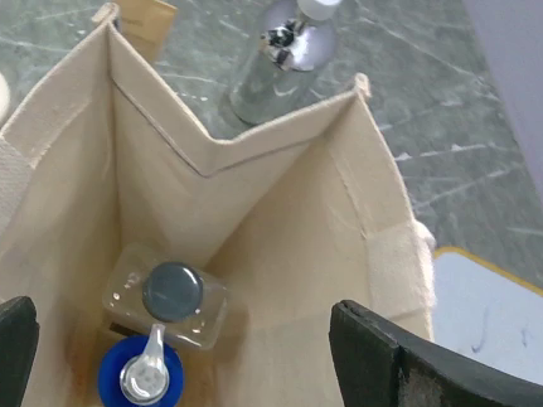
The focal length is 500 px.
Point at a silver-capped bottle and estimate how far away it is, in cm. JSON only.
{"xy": [291, 47], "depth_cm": 41.6}
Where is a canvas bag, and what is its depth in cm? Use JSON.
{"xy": [291, 211], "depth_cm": 28.4}
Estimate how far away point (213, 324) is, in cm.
30.2
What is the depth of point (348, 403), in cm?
13.4
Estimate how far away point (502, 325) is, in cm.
44.7
